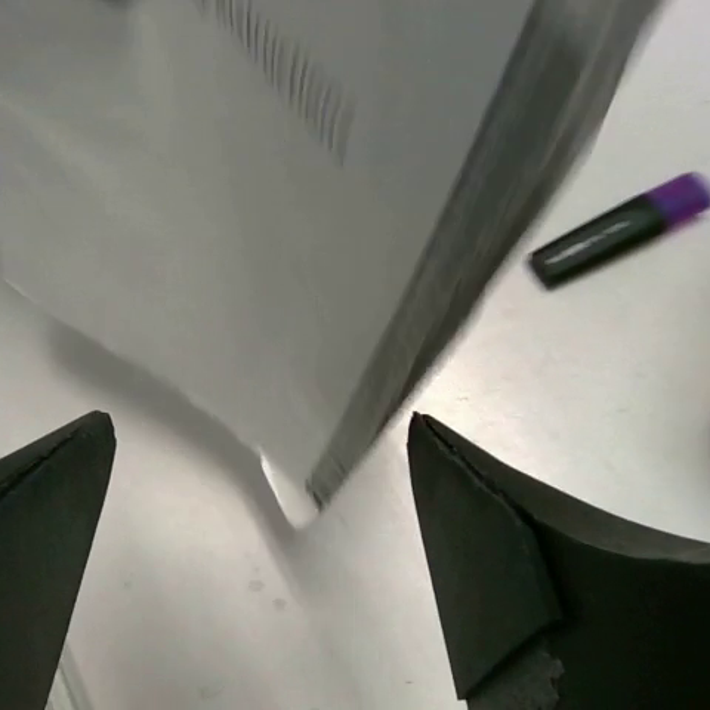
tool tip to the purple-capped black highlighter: 29 centimeters
